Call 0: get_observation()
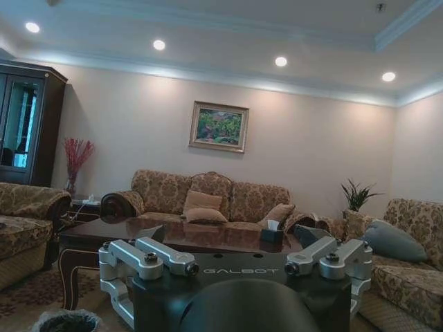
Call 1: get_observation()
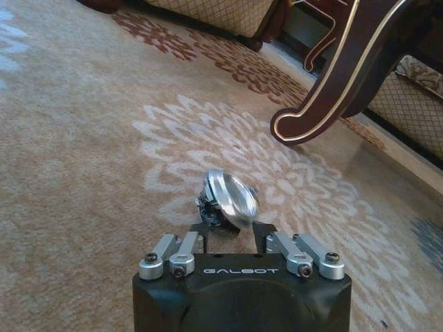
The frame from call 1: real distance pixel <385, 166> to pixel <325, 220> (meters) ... 0.6
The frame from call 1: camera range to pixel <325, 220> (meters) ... 0.4
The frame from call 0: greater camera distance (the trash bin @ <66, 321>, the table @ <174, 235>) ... table
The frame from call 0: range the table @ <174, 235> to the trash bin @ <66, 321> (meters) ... 0.8
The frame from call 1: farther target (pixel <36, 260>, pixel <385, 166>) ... pixel <385, 166>
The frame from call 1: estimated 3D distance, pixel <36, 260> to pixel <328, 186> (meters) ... 0.4
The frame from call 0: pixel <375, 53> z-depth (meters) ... 3.0
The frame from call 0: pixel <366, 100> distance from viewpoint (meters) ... 4.0
